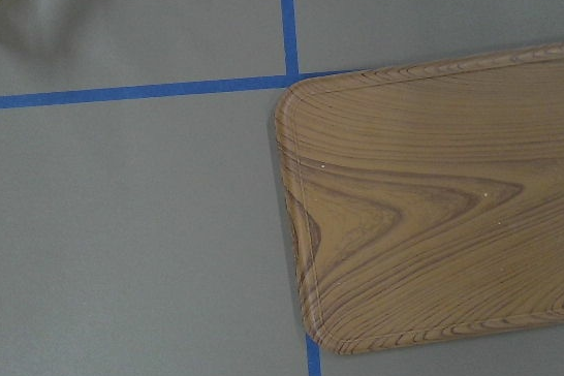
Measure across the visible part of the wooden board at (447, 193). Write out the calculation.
Actual size ≈ 21.2 cm
Endpoints: (429, 64), (468, 336)
Size in the image = √((468 − 429)² + (336 − 64)²) = 275 px
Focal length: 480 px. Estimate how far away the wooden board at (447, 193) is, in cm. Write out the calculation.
Depth = focal length × actual size / size in the image = 480 × 21.2 / 275 = 37.0 cm
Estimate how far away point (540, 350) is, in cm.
37.9
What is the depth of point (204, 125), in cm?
38.5
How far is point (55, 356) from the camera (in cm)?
38.4
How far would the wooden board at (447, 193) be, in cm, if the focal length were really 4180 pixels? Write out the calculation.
Depth = focal length × actual size / size in the image = 4180 × 21.2 / 275 = 322.2 cm
